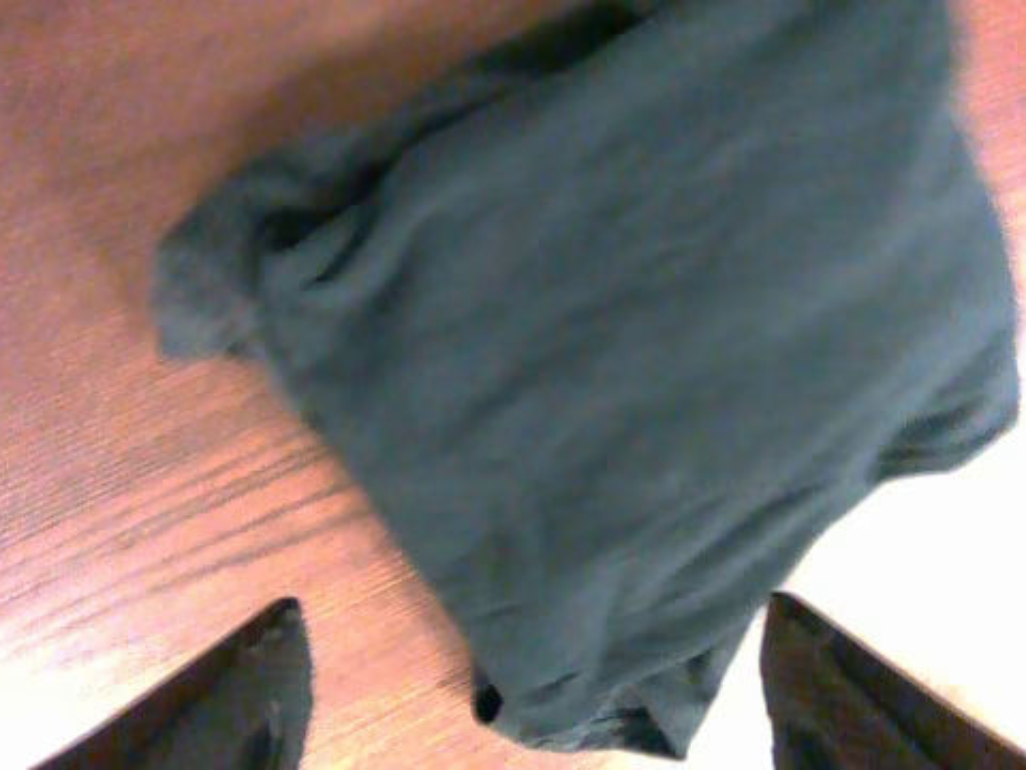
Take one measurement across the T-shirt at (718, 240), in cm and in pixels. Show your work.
Actual size ~ 20.5 cm
Edges: (388, 525), (954, 39)
Apparent size = sqrt((954 - 388)**2 + (525 - 39)**2) = 746 px
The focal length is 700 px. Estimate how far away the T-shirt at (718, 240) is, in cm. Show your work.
Depth = focal length * actual size / apparent size = 700 * 20.5 / 746 = 19.2 cm
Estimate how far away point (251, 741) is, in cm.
7.8
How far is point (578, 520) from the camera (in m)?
0.19
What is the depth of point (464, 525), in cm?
19.0
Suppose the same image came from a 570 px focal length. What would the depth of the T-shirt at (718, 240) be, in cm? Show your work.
Depth = focal length * actual size / apparent size = 570 * 20.5 / 746 = 15.7 cm
